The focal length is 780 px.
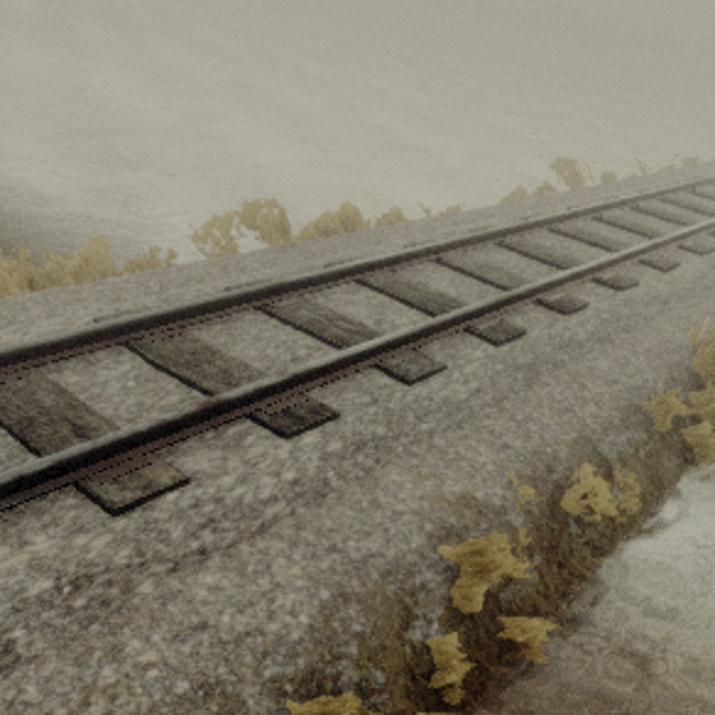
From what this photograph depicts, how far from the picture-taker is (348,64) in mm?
34426

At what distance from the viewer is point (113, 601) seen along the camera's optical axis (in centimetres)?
463

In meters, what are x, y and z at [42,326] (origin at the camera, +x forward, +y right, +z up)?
(7.42, -2.65, 0.22)

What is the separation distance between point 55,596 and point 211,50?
97.6ft

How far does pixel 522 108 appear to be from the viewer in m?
32.0

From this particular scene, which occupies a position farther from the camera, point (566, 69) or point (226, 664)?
point (566, 69)

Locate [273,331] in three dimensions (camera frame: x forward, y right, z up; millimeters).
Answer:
(7749, -744, 215)

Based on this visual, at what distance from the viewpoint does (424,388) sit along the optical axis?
6960mm

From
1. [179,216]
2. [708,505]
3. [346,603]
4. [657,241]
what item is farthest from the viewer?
[179,216]

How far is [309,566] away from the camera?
5.01 m

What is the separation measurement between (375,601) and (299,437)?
162 cm

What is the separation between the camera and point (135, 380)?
6684 millimetres

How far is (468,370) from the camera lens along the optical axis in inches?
290

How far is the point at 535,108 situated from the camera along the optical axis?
32527 mm

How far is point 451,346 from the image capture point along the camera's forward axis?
7819 millimetres

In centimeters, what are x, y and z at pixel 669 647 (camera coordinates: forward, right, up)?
(531, 229, -214)

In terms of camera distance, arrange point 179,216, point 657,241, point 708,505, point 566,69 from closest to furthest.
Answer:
point 708,505 < point 657,241 < point 179,216 < point 566,69

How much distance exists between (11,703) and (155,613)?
0.82 m

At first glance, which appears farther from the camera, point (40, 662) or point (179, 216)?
point (179, 216)

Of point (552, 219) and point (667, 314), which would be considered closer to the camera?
point (667, 314)

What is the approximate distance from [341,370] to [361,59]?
32.3 m
